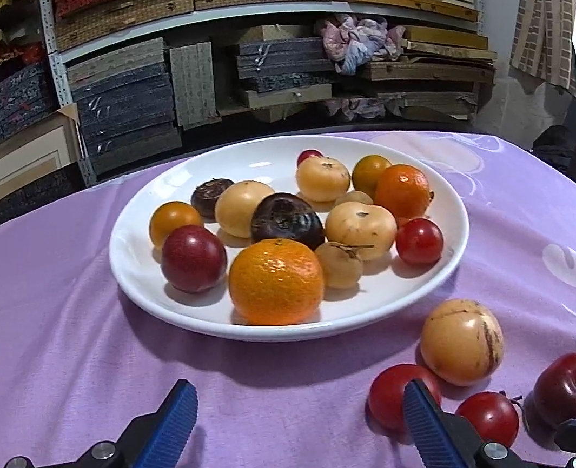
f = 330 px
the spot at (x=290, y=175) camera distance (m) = 0.327
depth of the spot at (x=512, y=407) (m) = 0.102
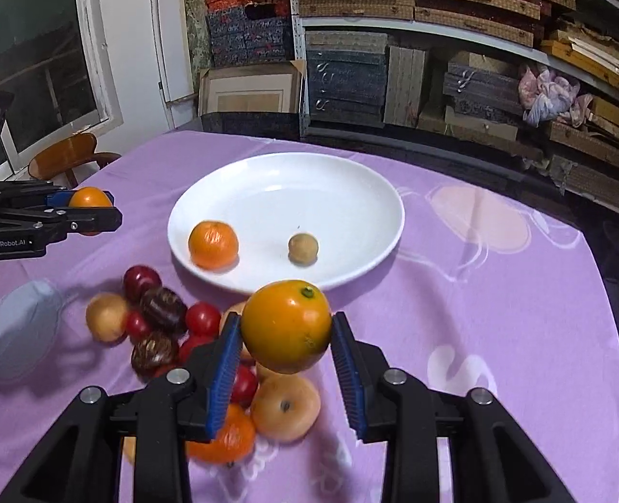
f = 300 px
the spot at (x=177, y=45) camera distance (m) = 1.227
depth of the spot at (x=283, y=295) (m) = 0.112
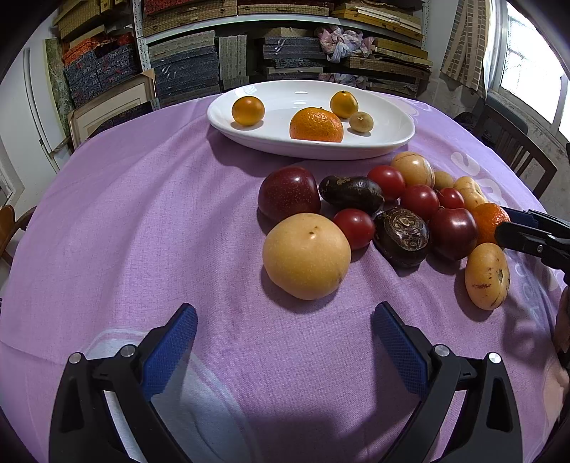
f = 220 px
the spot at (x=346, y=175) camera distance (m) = 0.181
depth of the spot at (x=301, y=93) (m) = 0.302
